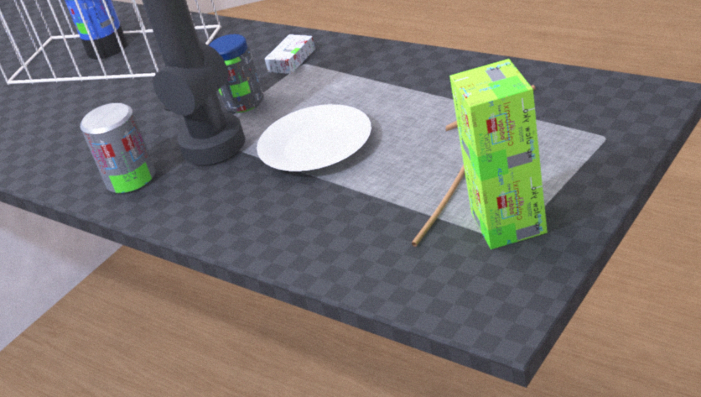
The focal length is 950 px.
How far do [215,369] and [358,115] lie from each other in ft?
3.231

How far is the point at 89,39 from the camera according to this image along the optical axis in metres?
1.703

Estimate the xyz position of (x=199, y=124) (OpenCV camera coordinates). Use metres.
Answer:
(-0.212, -0.104, 1.338)

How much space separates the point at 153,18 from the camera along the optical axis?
4.086 ft

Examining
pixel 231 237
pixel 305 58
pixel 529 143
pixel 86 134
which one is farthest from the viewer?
pixel 305 58

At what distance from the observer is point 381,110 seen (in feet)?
4.546

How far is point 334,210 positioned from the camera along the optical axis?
3.987 ft

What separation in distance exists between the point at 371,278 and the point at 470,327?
147 mm

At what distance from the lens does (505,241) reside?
3.575 feet

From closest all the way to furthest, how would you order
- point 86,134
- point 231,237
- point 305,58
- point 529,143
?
point 529,143 → point 231,237 → point 86,134 → point 305,58

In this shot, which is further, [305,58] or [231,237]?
[305,58]

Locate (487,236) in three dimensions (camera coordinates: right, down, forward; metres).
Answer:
(0.157, 0.043, 1.089)

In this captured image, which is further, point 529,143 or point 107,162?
point 107,162

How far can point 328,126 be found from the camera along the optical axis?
1.371 metres

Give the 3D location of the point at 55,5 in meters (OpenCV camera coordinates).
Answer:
(-0.617, -0.403, 1.982)

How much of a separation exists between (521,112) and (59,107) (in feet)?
2.977

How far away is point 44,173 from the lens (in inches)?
56.58

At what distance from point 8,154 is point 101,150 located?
28.9cm

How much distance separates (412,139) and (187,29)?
0.339 meters

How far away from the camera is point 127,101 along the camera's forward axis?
157.0 cm

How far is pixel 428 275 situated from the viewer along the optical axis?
3.544 ft

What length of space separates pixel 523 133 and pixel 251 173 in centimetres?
45.0
